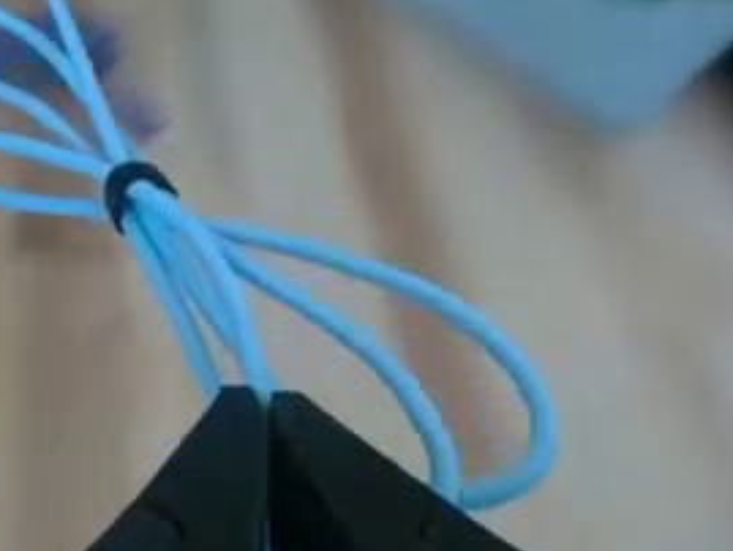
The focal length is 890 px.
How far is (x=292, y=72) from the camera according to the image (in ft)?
1.27

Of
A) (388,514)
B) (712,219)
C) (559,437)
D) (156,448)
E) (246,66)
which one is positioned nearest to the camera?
(388,514)

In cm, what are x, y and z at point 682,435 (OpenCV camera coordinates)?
(10.9, 5.7, 34.6)

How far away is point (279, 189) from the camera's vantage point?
34.1cm

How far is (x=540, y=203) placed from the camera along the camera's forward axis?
1.297ft

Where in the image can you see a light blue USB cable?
[137, 216]

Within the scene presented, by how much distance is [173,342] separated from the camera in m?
0.28

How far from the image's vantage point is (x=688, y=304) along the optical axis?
392 mm

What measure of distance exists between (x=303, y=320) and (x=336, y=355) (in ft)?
0.05

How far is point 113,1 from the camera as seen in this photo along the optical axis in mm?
371

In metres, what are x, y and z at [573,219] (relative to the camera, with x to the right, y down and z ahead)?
(0.083, -0.023, 0.397)

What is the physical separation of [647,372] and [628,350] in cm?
1.0

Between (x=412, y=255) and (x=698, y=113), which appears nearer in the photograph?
(x=412, y=255)

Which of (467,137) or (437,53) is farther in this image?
(437,53)

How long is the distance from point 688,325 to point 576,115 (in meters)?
0.12

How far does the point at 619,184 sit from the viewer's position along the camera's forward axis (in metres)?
0.42

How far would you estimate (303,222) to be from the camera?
335 mm

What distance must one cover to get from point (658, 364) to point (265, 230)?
15.7 centimetres
